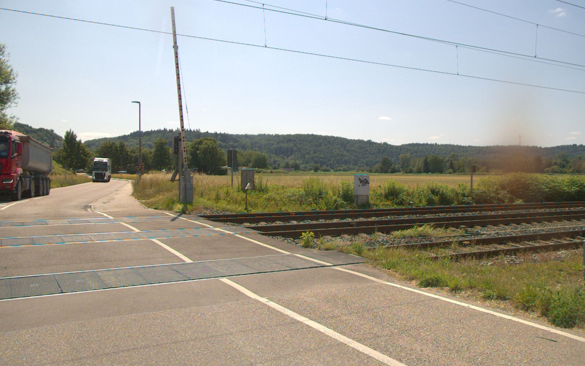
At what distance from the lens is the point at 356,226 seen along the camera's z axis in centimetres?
1651

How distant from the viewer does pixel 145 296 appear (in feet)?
22.0

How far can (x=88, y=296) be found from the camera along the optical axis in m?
6.74

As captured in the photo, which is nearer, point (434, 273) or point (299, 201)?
point (434, 273)

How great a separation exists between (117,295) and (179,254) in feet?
10.6

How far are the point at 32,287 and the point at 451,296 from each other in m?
5.75

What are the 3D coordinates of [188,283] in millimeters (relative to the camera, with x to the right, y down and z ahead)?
(-1552, 1418, 7608)

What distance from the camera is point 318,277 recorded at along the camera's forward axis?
796cm

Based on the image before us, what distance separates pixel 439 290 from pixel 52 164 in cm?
3528

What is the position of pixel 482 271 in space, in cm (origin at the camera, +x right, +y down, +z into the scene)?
(310, 139, 834)

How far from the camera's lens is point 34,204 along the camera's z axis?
2458 cm

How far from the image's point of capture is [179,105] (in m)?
20.6

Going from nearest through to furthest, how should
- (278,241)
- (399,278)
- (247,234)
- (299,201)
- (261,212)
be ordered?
(399,278), (278,241), (247,234), (261,212), (299,201)

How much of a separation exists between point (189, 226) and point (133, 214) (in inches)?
187

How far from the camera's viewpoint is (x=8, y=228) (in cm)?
1402

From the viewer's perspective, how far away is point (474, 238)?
12.8m

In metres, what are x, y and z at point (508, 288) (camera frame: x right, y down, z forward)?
(2.71, 1.26, 6.40)

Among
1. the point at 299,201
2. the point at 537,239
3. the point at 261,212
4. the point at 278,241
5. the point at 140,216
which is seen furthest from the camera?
the point at 299,201

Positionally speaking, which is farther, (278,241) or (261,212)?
(261,212)

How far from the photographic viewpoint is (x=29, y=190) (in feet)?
96.9

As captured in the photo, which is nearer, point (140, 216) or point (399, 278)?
point (399, 278)

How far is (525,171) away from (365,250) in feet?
82.0

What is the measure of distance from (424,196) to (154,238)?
58.5 ft
